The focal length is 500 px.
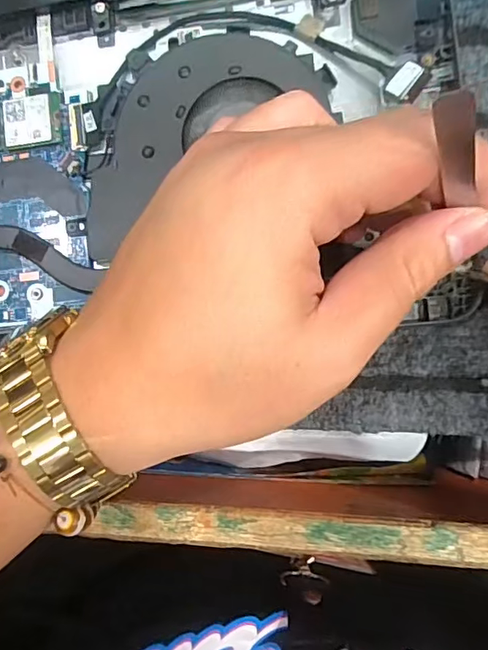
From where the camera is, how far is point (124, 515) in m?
0.211

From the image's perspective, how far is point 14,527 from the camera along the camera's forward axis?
0.148 meters

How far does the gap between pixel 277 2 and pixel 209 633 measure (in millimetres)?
305

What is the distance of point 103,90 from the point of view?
0.705 feet

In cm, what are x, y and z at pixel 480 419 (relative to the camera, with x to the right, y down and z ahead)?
(8.8, 3.9, 22.3)

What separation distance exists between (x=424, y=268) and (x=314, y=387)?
0.159ft

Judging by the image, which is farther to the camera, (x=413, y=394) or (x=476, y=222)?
(x=413, y=394)

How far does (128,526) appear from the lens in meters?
0.211

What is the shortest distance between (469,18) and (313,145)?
146mm

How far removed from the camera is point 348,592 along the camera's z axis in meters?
0.363

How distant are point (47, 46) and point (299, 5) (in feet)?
0.360

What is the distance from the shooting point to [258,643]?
261mm

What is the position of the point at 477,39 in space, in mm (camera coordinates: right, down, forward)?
(88, -115, 238)

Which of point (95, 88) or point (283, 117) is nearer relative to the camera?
point (283, 117)

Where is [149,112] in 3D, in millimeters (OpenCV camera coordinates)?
(-43, -89, 213)

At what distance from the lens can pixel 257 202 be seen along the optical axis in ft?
0.434

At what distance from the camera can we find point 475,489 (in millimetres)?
304

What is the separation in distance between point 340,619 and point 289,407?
0.907 ft

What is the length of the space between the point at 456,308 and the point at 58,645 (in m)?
0.372

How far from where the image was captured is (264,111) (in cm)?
18.1
